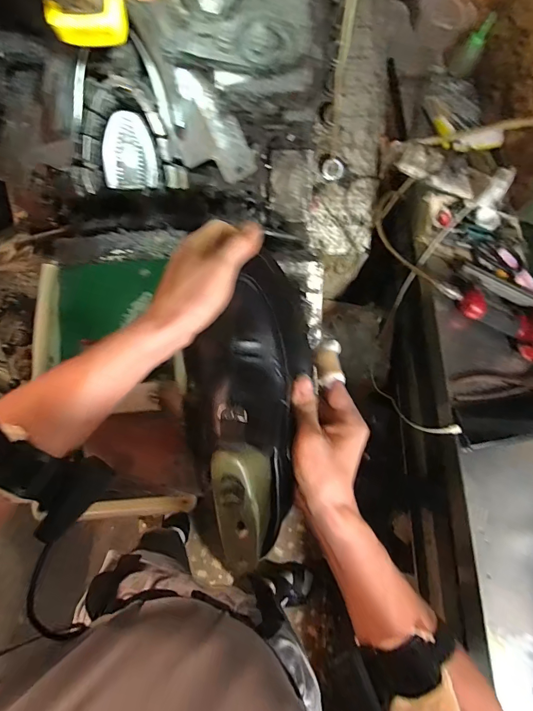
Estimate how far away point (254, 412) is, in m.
0.321
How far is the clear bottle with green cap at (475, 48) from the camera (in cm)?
103.1
